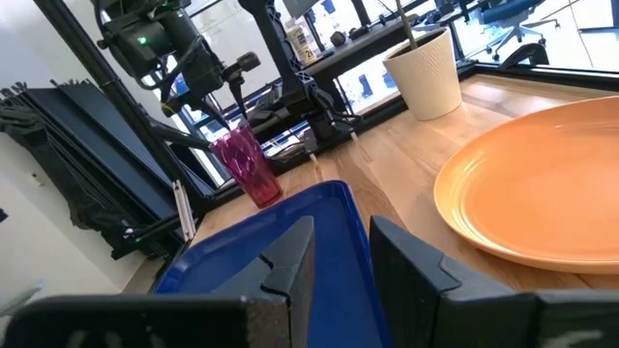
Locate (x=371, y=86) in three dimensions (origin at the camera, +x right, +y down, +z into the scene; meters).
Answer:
(0.567, -0.847, 2.976)

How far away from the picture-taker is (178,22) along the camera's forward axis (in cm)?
47.4

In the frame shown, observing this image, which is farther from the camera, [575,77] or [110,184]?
[110,184]

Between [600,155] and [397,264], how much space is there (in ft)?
1.22

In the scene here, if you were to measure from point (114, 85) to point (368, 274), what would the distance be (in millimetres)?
652

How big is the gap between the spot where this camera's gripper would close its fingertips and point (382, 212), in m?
0.33

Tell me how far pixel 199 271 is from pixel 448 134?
1.599 feet

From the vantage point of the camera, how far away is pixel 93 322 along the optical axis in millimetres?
34

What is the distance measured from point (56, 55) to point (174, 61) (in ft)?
10.78

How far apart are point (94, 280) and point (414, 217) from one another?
3.29 metres

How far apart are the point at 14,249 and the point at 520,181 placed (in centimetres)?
328.0

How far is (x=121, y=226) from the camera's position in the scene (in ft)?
2.70

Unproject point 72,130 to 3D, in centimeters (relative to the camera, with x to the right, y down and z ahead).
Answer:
(-194.0, -35.9, 249.6)

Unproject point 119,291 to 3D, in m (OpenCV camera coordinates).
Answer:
(-1.790, 1.077, 2.873)

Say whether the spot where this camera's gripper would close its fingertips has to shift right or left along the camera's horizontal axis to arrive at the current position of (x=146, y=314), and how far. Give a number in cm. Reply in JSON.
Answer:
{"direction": "left", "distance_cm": 2.9}

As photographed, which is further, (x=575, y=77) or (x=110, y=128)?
(x=110, y=128)

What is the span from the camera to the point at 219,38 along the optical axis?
3302mm

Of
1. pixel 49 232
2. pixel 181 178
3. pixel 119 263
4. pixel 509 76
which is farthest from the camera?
pixel 119 263

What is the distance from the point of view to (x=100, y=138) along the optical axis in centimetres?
268.2

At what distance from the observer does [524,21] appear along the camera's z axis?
3137mm

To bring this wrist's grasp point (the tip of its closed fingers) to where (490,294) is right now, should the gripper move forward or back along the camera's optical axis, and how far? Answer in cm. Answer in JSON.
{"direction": "back", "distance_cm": 5.1}

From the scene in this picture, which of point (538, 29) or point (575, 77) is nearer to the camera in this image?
point (575, 77)

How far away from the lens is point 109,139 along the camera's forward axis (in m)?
2.76

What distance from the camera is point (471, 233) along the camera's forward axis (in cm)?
30.6

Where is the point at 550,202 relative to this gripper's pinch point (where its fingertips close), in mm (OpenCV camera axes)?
(223, 8, 194)

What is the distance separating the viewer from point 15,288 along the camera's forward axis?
7.661 ft

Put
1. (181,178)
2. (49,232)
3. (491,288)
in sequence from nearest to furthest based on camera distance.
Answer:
(491,288), (181,178), (49,232)
